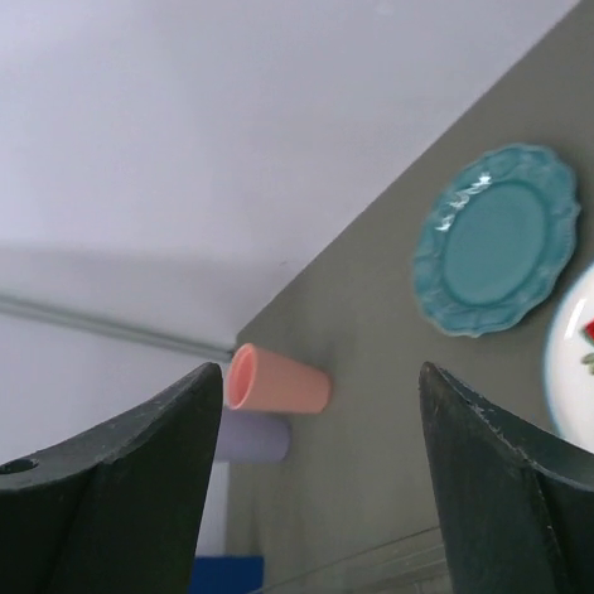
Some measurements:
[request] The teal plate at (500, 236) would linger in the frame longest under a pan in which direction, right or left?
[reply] Right
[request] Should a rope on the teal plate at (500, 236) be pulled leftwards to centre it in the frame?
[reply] Yes
